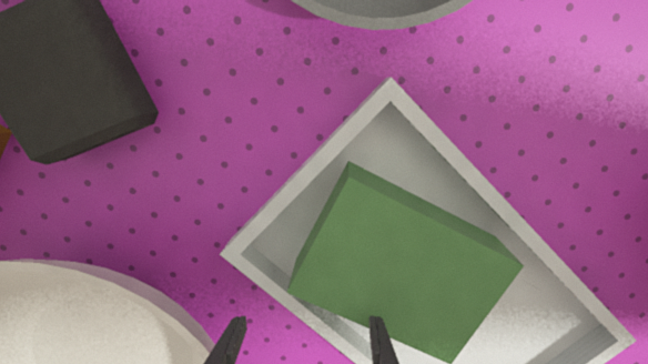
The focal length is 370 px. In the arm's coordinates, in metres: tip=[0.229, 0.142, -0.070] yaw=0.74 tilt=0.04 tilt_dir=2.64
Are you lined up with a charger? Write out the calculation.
Charger: pixel (65, 79)
Spot straight below the gripper: (314, 281)
Offset right in the picture ≈ -0.071 m
Offset up in the picture ≈ 0.076 m
Picture right, in the arm's axes = (cos(yaw), sin(yaw)) = (cos(0.74), sin(0.74)) = (0.738, 0.674)
Picture up, in the arm's axes = (-sin(yaw), cos(yaw)) = (-0.674, 0.738)
Move = offset right × picture right + offset up × picture up = -0.071 × (0.738, 0.674) + 0.076 × (-0.674, 0.738) = (-0.104, 0.008) m
Target = tip + move = (0.229, 0.142) + (-0.104, 0.008) = (0.125, 0.150) m
Length of the move = √((-0.104)² + 0.008²) = 0.104 m
Lined up (within 0.02 m)? 0.104 ≥ 0.02, so no
